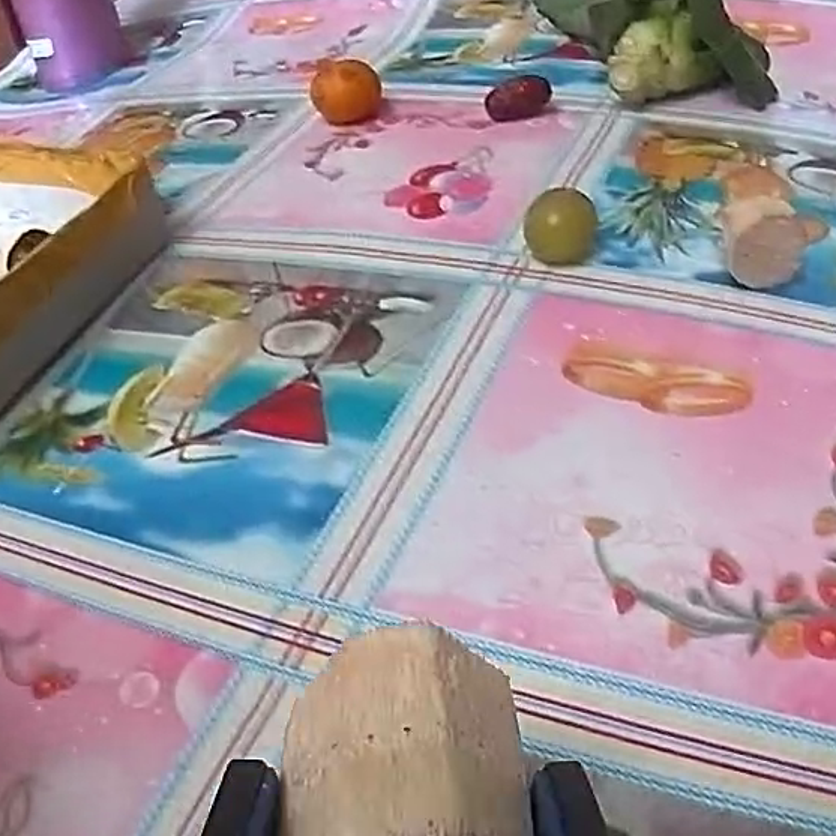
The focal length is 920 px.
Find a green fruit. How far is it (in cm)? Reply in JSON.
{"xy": [563, 225], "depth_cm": 27.9}
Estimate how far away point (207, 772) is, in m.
0.19
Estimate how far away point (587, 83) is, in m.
0.40
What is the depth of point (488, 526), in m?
0.22
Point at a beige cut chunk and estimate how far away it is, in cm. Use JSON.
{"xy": [404, 767], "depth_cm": 10.5}
